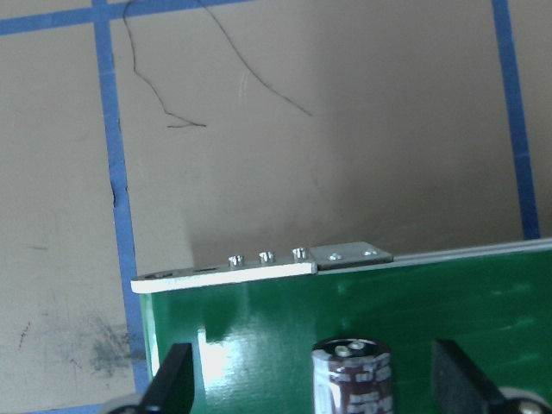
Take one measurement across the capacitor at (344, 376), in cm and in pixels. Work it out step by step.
Real size: about 3.3 cm
Edges: (313, 378), (391, 375)
Apparent size = sqrt((391 - 313)^2 + (378 - 375)^2) = 78 px
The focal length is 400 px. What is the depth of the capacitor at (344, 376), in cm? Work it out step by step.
Depth = focal length * real size / apparent size = 400 * 3.3 / 78 = 16.9 cm
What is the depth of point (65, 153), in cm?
24.5
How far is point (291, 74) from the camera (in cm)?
24.3
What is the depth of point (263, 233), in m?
0.242
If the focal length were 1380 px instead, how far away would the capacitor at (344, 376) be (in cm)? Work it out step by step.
Depth = focal length * real size / apparent size = 1380 * 3.3 / 78 = 58.4 cm
